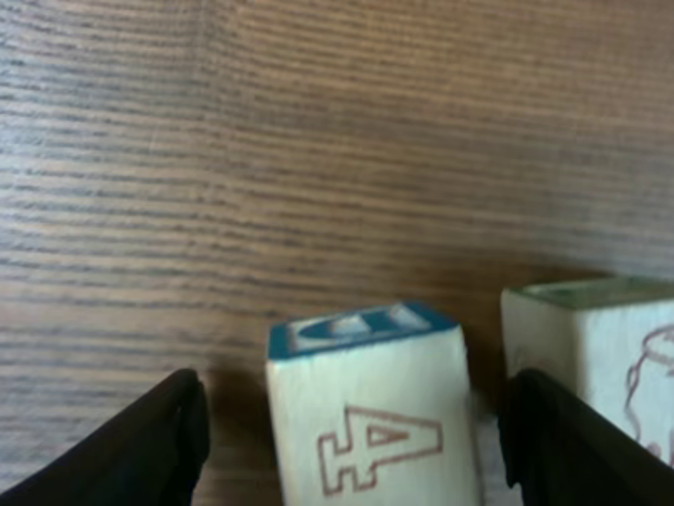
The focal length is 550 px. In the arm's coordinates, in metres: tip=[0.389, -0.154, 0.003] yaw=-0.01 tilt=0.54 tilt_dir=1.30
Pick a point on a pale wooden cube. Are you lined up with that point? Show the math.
Pale wooden cube: at (368, 379)
Spot straight below the gripper: (357, 398)
Error right in the picture ≈ -0.001 m
Error up in the picture ≈ 0.007 m
Picture right, in the arm's axes = (cos(yaw), sin(yaw)) = (cos(-0.01), sin(-0.01)) = (1.000, -0.010)
Picture up, in the arm's axes = (-sin(yaw), cos(yaw)) = (0.010, 1.000)
Move = error right · picture right + error up · picture up = -0.001 · (1.000, -0.010) + 0.007 · (0.010, 1.000) = (-0.001, 0.007) m
Target = tip + move = (0.389, -0.154) + (-0.001, 0.007) = (0.388, -0.147) m
Length of the move = √((-0.001)² + 0.007²) = 0.007 m
Lined up (within 0.02 m)? 0.007 < 0.02, so yes
